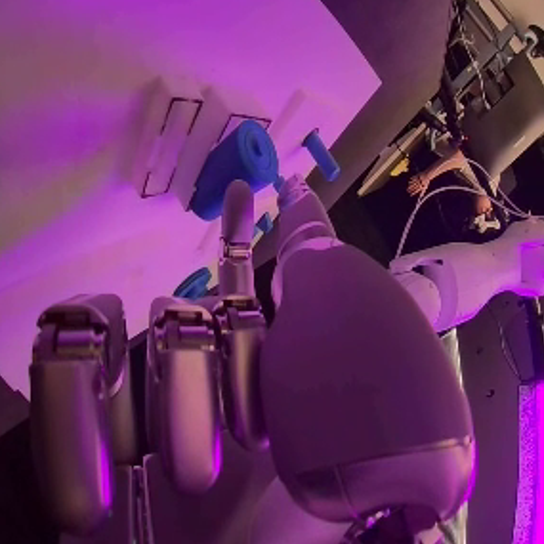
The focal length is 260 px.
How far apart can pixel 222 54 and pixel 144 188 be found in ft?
0.229

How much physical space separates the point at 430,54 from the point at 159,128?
1.362 ft

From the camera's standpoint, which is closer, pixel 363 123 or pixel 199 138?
pixel 199 138

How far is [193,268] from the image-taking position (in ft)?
1.045

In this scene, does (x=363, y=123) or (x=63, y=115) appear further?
(x=363, y=123)

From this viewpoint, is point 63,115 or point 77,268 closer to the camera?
point 63,115

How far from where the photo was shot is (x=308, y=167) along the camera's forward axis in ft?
1.071

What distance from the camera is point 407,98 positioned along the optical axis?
1.338 feet

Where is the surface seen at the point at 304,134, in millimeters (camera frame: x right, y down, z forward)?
(31, -105, 231)

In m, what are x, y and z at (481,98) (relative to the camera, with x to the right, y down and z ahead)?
(1.106, -0.737, 0.965)

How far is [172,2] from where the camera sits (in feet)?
0.242

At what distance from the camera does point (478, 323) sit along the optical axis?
238.1cm

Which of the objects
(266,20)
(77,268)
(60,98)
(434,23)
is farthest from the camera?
(434,23)

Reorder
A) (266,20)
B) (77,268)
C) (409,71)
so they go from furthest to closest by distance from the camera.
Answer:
(409,71) > (77,268) > (266,20)

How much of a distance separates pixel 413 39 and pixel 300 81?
190 millimetres

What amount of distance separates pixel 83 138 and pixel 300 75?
0.474 feet

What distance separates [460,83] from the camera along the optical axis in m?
0.941

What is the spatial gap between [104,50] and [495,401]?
108.76 inches

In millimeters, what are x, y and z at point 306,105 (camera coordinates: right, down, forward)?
(29, -113, 200)

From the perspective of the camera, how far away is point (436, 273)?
14.17 inches

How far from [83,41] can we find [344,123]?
29.4 cm

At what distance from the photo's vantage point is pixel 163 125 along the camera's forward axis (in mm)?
104

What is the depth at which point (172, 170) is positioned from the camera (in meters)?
0.134
